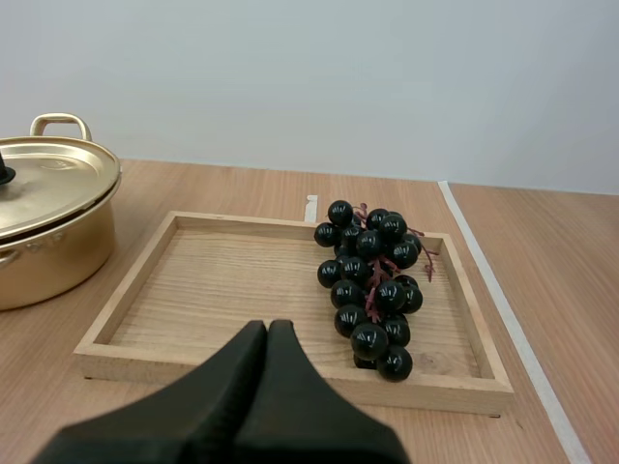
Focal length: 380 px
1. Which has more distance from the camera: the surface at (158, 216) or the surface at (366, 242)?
The surface at (158, 216)
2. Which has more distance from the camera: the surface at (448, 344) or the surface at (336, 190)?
The surface at (336, 190)
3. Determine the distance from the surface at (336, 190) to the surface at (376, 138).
80 mm
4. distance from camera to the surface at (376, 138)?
450 mm
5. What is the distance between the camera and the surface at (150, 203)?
400 mm
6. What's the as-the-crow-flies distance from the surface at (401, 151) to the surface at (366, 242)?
224 mm
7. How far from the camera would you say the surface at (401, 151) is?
458 mm
